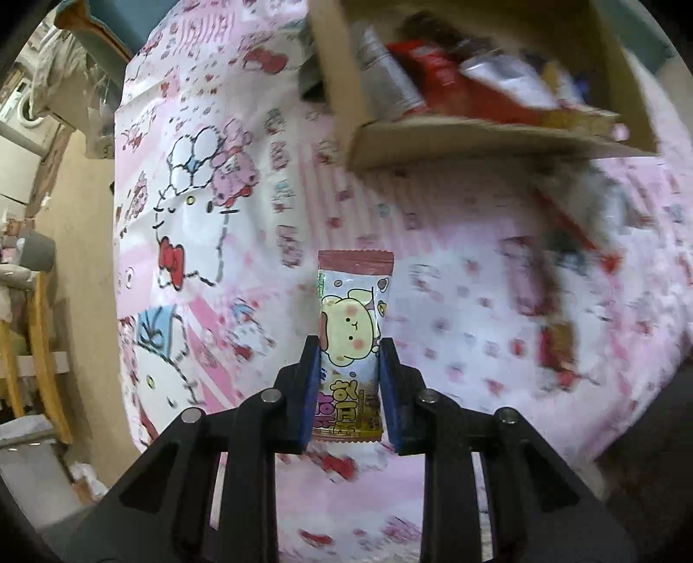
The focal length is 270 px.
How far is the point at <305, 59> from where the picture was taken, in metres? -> I'd say 0.191 metres.
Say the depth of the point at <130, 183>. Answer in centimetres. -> It's 19.5 centimetres away.
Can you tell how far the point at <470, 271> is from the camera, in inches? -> That's 6.4 inches.
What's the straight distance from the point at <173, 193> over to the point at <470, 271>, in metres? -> About 0.231 metres, straight-line.
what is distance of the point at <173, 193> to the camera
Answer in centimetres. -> 17.4 centimetres.
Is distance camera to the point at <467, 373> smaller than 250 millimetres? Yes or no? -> yes
